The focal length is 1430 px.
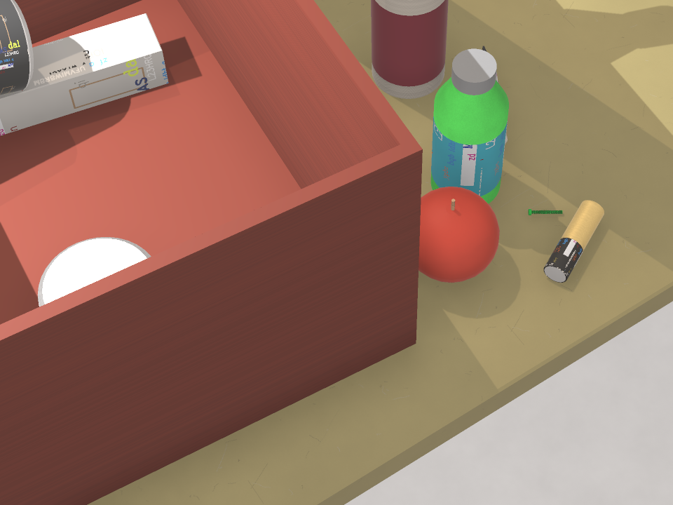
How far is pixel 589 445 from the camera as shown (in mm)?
1816

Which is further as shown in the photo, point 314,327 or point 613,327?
point 613,327

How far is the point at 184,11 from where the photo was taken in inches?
46.10

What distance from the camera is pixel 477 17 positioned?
116.2 centimetres

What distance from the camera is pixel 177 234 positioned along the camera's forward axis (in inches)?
41.27

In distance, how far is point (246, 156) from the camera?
1086 millimetres

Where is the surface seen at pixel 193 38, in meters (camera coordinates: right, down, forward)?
(-0.115, -0.173, 1.154)

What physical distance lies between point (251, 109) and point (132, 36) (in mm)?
108

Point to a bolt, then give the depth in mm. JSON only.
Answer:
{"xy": [545, 212], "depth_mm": 1050}

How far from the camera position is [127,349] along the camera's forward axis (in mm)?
818

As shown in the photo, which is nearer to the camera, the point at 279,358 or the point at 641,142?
the point at 279,358

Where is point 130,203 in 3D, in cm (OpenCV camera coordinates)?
(-15.4, -3.6, 106.5)

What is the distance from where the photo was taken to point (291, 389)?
3.135ft

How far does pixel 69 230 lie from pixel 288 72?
214mm

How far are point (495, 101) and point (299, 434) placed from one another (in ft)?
0.860

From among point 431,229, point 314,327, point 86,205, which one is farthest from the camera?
point 86,205

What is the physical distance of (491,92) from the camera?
971mm

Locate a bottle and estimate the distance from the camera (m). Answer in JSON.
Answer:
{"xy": [470, 127], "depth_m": 0.978}

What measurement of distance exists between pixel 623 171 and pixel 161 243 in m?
0.348
